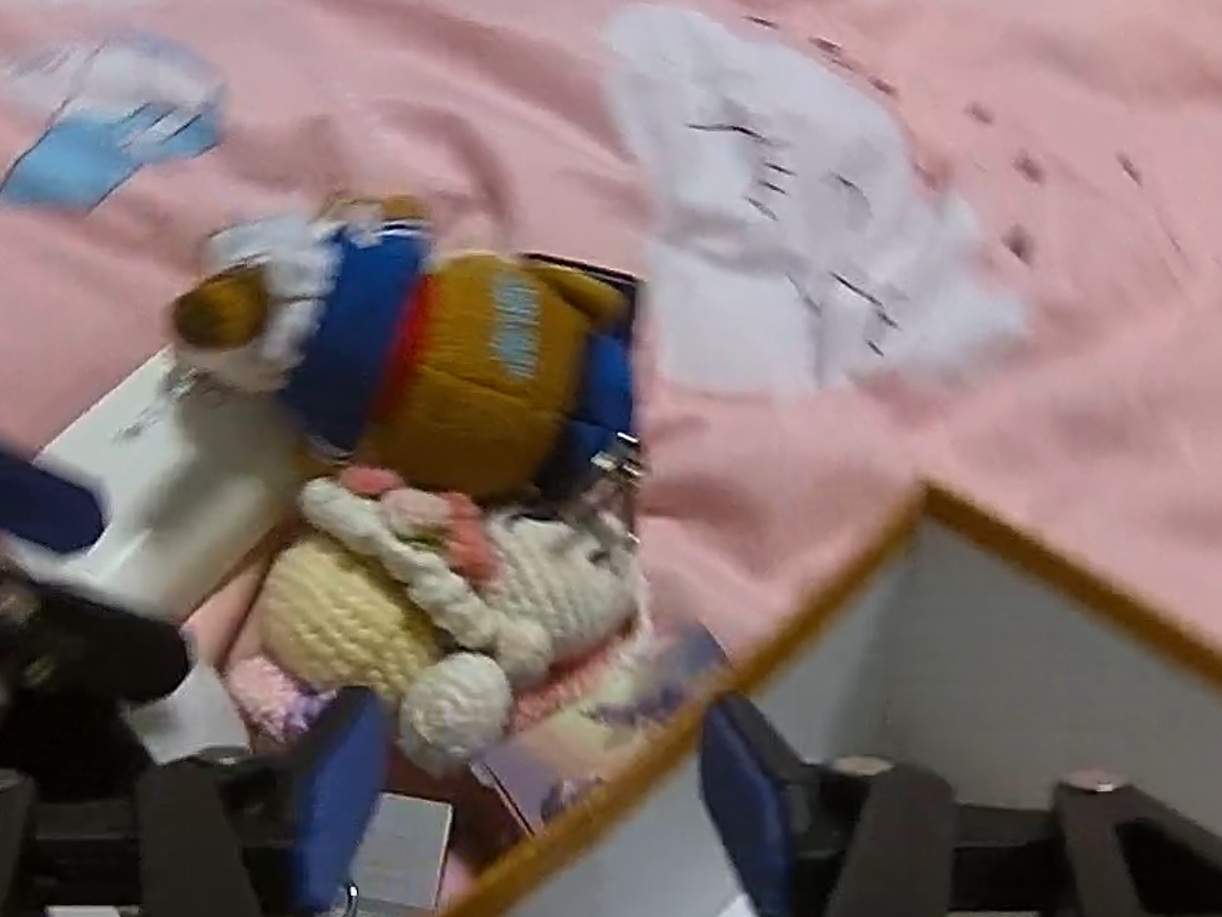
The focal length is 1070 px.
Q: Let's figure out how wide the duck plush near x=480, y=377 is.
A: 61 millimetres
